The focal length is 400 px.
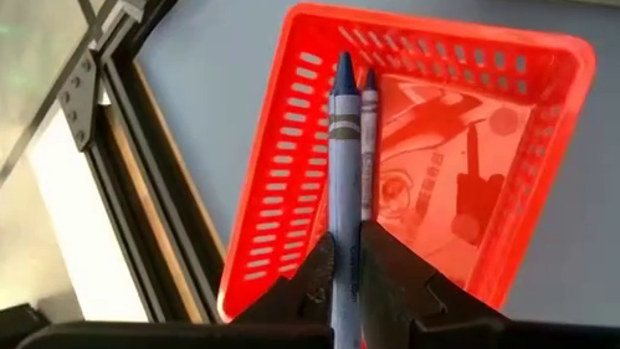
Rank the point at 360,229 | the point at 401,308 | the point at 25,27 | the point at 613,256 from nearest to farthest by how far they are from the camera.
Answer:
the point at 401,308, the point at 360,229, the point at 613,256, the point at 25,27

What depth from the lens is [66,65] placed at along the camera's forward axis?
1856 mm

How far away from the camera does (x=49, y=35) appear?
1.926 meters

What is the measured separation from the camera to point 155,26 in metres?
0.300

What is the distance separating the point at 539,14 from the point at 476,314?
6.28 inches

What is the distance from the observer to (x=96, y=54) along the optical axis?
1.020 ft

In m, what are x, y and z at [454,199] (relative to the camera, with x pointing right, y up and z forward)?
(0.068, -0.012, 0.194)

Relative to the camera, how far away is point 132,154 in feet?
0.968

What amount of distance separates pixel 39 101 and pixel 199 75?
2.212 meters

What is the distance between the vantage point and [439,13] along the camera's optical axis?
195 mm

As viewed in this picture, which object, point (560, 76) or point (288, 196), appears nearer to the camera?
point (560, 76)

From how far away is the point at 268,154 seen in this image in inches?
7.45

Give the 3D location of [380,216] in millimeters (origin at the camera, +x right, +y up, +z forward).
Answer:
(37, -22, 213)

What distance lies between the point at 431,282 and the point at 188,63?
25.8 centimetres

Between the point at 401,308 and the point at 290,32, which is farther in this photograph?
the point at 290,32

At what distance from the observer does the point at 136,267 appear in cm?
30.3

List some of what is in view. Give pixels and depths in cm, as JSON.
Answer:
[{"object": "red basket", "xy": [435, 169], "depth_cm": 19.8}, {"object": "blue-grey crayon", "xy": [346, 181], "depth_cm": 10.2}]

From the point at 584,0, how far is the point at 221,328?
144 mm
